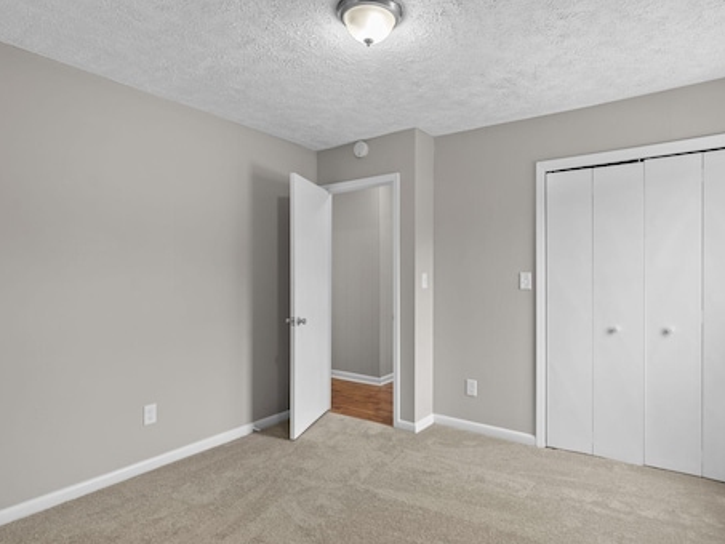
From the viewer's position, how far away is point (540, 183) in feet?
11.2

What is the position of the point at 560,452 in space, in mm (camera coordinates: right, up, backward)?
(1397, -1265, -3317)

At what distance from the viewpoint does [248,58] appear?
2.57m

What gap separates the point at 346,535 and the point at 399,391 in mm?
1619

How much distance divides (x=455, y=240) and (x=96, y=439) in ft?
9.24

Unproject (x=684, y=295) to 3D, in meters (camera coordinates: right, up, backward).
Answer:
(1.99, -0.14, -2.91)

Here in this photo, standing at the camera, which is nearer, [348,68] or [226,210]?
[348,68]

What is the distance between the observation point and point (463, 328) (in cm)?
381

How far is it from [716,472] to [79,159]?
4.15m

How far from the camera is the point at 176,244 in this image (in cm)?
322

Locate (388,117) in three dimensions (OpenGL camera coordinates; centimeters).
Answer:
(19, 114, -351)

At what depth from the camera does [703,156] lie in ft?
9.34

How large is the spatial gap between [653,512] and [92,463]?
10.2 ft

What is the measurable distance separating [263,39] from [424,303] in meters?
2.29

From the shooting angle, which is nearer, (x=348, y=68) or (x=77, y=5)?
(x=77, y=5)

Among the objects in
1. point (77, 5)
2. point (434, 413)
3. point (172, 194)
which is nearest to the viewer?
point (77, 5)

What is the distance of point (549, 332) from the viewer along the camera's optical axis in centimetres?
340

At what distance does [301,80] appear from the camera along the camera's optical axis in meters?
2.85

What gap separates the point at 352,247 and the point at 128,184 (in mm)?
3051

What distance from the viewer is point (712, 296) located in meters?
2.82

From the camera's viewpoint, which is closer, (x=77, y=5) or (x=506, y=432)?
(x=77, y=5)

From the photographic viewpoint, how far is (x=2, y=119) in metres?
2.41

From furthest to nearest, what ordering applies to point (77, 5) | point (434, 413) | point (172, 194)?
point (434, 413)
point (172, 194)
point (77, 5)
